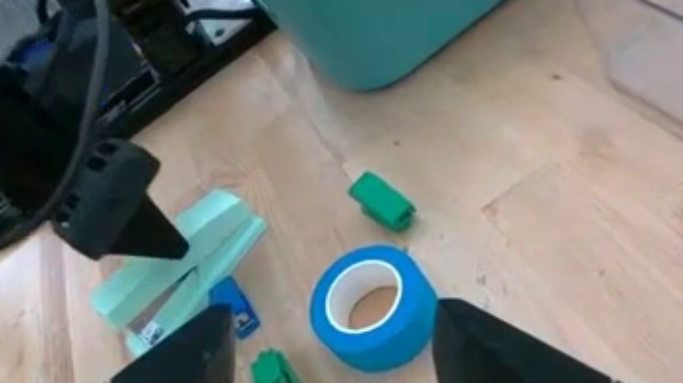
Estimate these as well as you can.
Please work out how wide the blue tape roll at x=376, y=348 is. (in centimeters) about 6.1 centimeters
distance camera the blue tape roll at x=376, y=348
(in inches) about 12.2 inches
